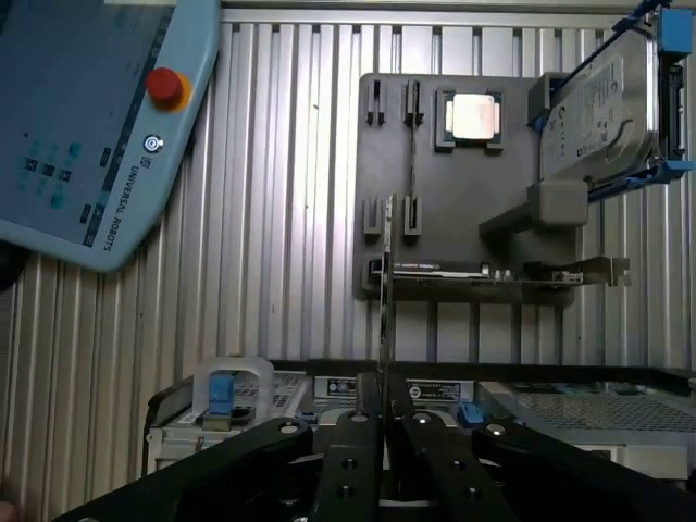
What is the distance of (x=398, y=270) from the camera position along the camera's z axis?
1.079ft

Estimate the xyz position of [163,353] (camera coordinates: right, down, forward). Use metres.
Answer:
(-0.175, 0.084, 0.407)

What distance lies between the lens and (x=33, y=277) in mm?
418

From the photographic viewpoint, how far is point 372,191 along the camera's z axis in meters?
0.40

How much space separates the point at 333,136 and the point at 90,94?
0.742ft

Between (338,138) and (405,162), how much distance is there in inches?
2.72

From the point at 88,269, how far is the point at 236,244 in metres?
0.13

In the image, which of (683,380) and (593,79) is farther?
(683,380)

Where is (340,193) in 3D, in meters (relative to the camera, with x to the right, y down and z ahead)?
(-0.006, -0.070, 0.413)

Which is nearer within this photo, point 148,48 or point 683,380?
point 683,380

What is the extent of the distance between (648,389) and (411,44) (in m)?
0.39

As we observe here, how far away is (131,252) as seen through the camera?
0.39 meters

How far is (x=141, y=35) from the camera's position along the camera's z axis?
387mm

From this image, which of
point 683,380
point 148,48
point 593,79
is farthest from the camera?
point 148,48

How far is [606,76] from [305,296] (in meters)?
0.30

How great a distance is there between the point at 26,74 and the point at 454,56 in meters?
0.41

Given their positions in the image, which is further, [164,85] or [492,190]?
[492,190]

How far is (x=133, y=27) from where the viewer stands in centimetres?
38.8

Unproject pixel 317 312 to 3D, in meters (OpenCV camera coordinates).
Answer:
(-0.029, 0.045, 0.409)

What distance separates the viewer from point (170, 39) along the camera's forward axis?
38.3 centimetres

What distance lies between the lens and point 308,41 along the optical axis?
0.42 metres

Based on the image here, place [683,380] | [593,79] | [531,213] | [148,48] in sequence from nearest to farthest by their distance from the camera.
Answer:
1. [531,213]
2. [593,79]
3. [683,380]
4. [148,48]

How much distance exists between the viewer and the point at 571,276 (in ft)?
1.05
